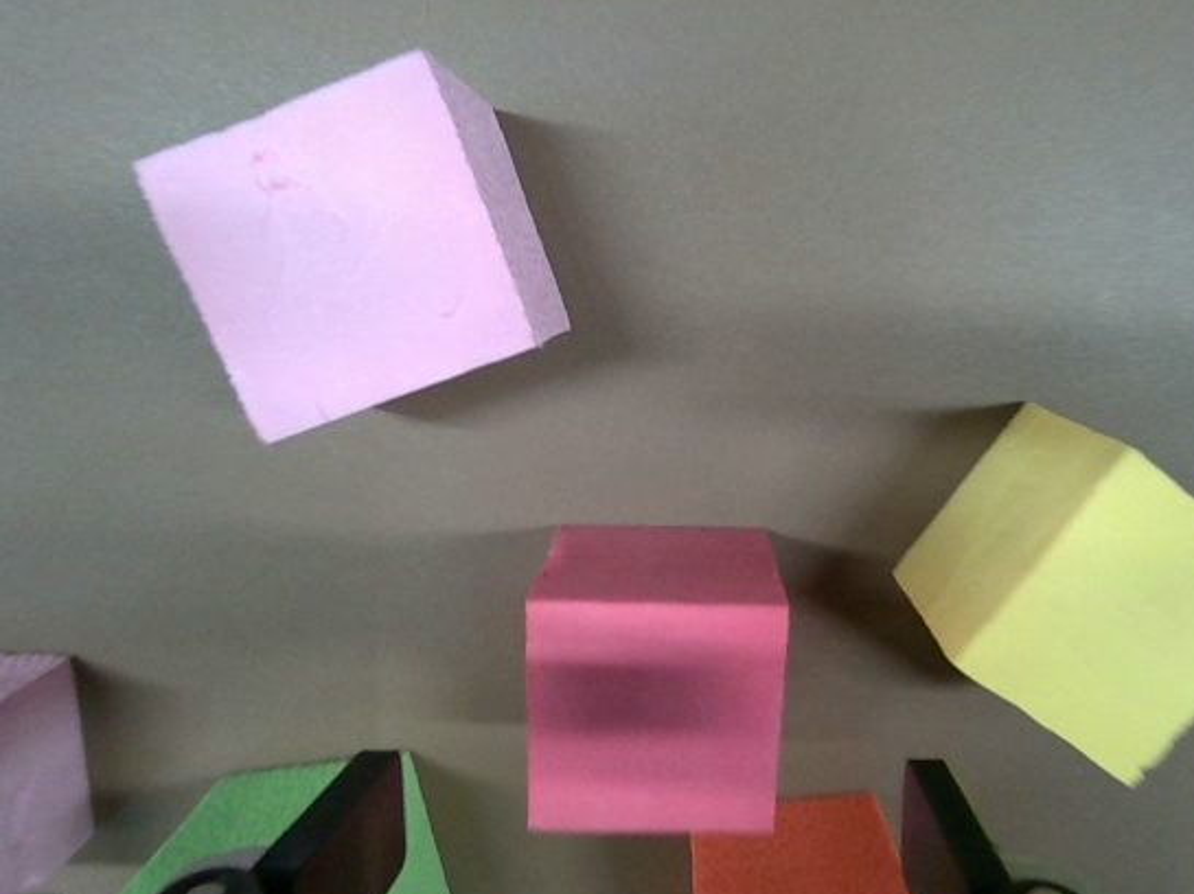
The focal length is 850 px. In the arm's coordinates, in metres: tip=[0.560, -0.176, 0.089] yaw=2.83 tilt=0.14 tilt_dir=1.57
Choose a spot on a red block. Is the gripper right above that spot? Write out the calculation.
Red block: pixel (653, 680)
Going straight down, the gripper lands at: (657, 715)
Offset right in the picture ≈ 0.000 m
Offset up in the picture ≈ 0.009 m
Picture right, in the arm's axes = (cos(yaw), sin(yaw)) = (cos(2.83), sin(2.83)) = (-0.952, 0.307)
Picture up, in the arm's axes = (-sin(yaw), cos(yaw)) = (-0.307, -0.952)
Move = offset right × picture right + offset up × picture up = 0.000 × (-0.952, 0.307) + 0.009 × (-0.307, -0.952) = (-0.003, -0.009) m
Target = tip + move = (0.560, -0.176) + (-0.003, -0.009) = (0.557, -0.185) m
Distance to move = √((-0.003)² + (-0.009)²) = 0.009 m
Lined up (within 0.02 m)? 0.009 < 0.02, so yes
